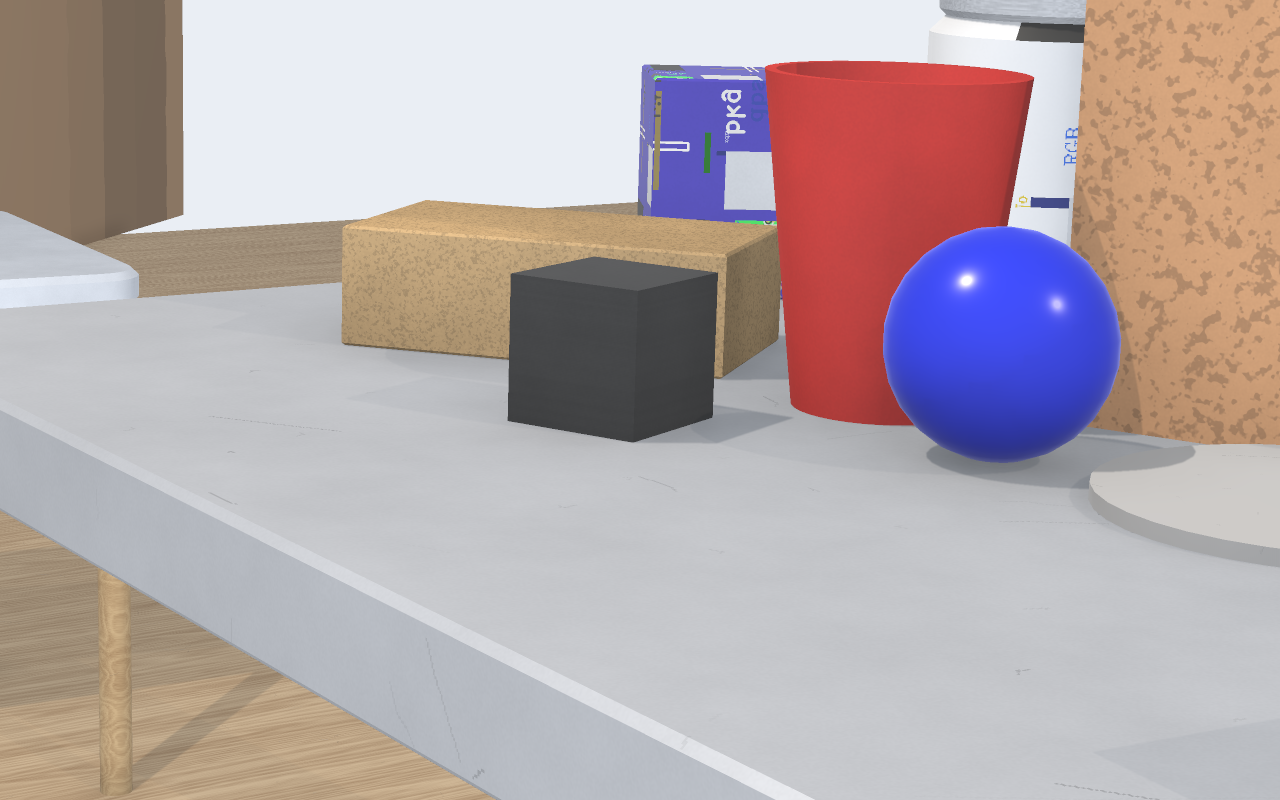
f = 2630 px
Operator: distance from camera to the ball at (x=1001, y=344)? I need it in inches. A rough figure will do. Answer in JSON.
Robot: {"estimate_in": 24}
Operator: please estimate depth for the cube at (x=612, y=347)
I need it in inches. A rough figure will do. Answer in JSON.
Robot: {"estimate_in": 25}
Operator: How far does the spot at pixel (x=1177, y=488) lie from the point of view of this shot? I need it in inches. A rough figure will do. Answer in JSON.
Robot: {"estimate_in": 24}
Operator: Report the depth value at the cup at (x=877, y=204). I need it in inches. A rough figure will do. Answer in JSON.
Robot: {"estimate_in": 26}
